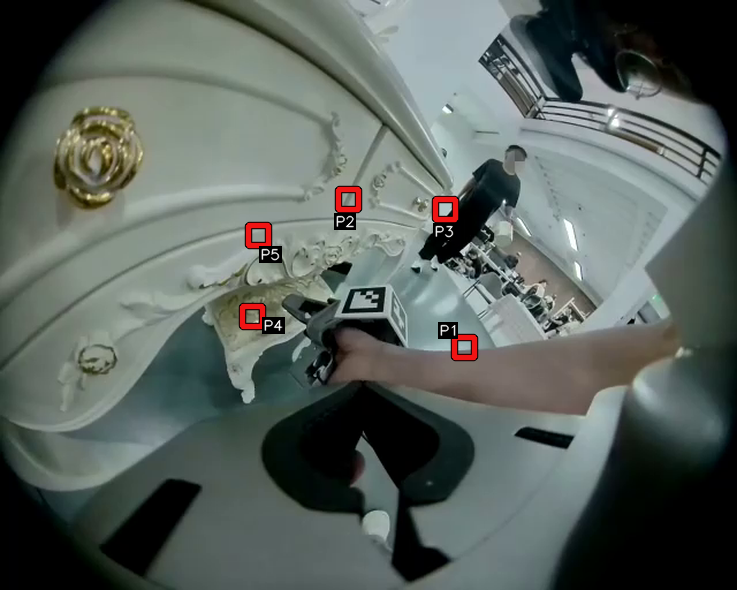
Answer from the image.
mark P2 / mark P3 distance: 179.0 inches
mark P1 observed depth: 53.4 inches
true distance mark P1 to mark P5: 64.1 inches
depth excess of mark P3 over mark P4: 138.1 inches
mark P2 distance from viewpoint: 7.7 inches
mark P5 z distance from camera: 5.2 inches
